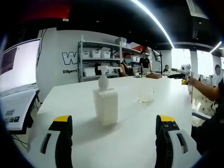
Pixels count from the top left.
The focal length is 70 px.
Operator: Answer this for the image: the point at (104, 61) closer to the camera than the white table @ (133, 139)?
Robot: No
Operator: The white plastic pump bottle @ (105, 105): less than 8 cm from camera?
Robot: No
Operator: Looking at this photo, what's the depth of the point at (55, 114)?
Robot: The depth is 23.9 cm.
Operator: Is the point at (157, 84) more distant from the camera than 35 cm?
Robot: Yes
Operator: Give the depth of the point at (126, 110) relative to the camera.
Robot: About 32.0 cm from the camera.
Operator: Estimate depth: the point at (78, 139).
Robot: Close to 15.2 cm.
